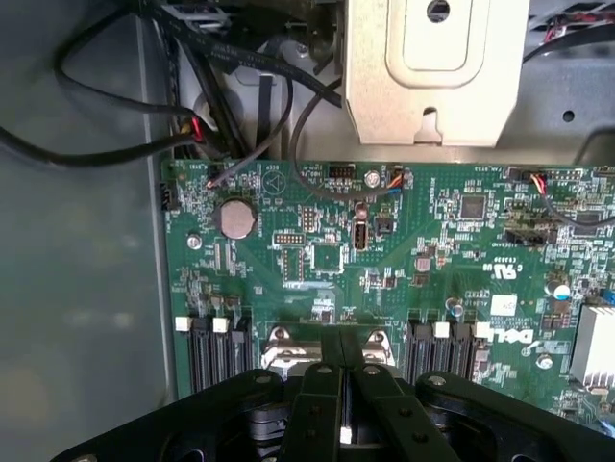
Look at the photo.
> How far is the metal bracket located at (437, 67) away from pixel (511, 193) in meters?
~0.112 m.
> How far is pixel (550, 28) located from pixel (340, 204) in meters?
~0.121 m.
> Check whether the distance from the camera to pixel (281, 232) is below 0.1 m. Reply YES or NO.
NO.
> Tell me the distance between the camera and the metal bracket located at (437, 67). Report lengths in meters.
~0.103 m.
